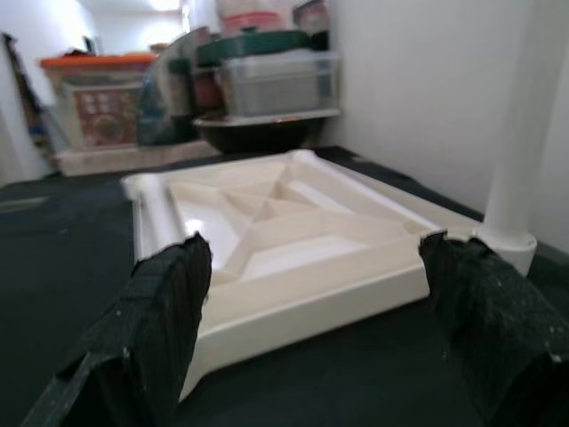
3D dist the spot at x=397, y=232 to the white tabletop at x=293, y=223: 11.7 centimetres
the spot at x=146, y=75 depth from viewpoint: 111.0 centimetres
distance from camera to the white tabletop at x=293, y=223: 42.5 centimetres
the spot at x=171, y=324 distance to camera: 7.7 centimetres
sensor-to-spot at x=197, y=290 distance: 9.8 centimetres
the spot at x=82, y=66 depth estimate: 106.5 centimetres
viewer distance to the spot at x=397, y=232: 39.0 centimetres
camera depth of the spot at x=532, y=187: 31.7 centimetres
